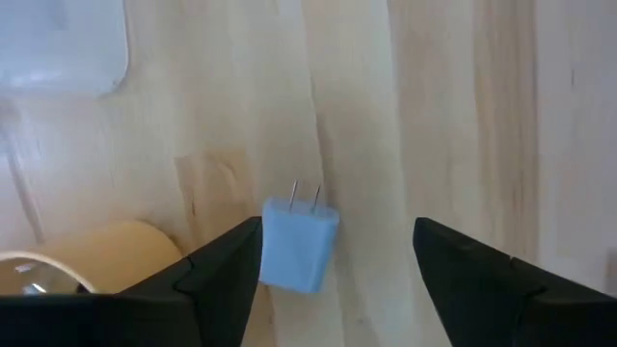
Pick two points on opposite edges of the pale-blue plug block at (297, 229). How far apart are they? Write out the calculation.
Actual span ≈ 6.1 cm
Edges: (285, 288), (307, 183)
Span in the image = √((307 − 285)² + (288 − 183)²) = 107 px
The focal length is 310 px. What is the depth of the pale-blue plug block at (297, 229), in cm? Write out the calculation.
Depth = focal length × actual span ÷ span in the image = 310 × 6.1 ÷ 107 = 17.7 cm
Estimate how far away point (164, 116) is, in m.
0.181
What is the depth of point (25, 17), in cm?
17.3
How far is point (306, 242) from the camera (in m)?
0.169
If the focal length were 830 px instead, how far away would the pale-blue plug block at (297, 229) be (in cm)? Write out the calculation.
Depth = focal length × actual span ÷ span in the image = 830 × 6.1 ÷ 107 = 47.3 cm
